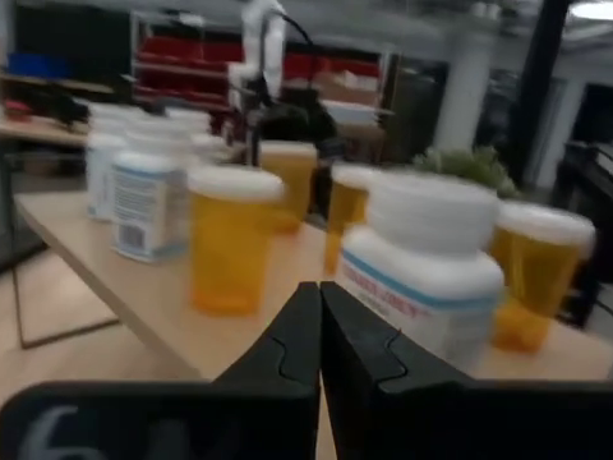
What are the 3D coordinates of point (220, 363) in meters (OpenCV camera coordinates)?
(-0.033, 0.051, 0.156)

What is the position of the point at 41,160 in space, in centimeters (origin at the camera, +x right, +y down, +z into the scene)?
(-231.7, -60.9, 347.5)

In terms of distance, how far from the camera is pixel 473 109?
352.8cm

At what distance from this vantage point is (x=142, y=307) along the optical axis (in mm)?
189

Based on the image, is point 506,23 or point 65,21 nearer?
point 65,21

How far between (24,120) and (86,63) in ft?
2.49

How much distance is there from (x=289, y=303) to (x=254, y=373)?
0.03 metres

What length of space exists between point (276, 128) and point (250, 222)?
400 mm

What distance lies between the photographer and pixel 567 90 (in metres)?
2.86

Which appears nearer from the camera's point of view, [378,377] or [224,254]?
[378,377]

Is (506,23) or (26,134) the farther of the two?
(506,23)

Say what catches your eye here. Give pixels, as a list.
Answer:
- white bottle (423, 261)

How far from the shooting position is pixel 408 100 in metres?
3.49

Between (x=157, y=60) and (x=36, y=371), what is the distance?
334.3 cm

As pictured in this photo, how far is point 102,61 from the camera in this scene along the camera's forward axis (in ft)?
10.39

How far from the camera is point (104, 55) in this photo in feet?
10.36

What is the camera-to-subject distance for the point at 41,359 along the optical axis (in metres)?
0.35

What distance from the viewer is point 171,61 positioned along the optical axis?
10.521 feet
